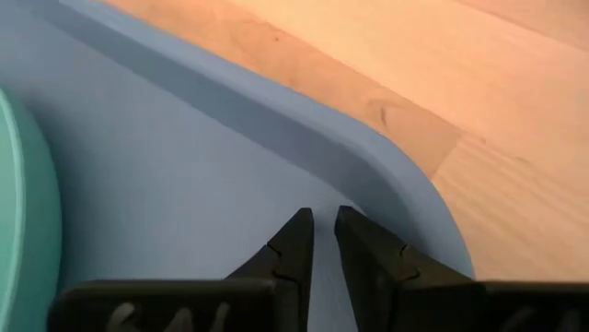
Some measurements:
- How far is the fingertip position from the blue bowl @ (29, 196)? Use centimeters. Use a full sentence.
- Right now, the blue bowl @ (29, 196) is 10.5 centimeters from the gripper tips.
